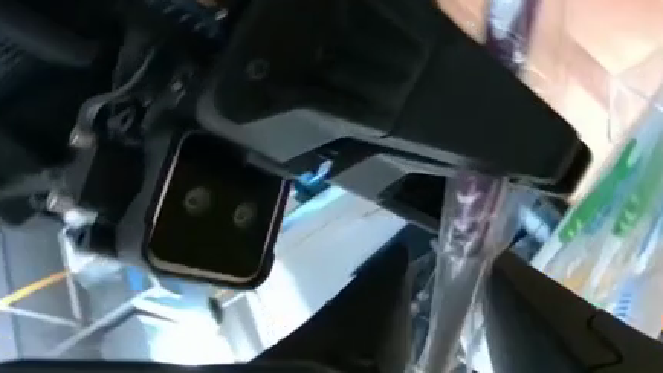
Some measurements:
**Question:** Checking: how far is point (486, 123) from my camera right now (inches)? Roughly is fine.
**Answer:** 4 inches

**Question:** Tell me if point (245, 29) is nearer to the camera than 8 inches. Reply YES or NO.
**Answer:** YES

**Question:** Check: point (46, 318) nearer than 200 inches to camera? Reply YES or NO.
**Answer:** YES

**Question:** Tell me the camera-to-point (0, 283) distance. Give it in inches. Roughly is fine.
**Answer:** 114 inches

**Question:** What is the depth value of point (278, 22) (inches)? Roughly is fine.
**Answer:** 4 inches

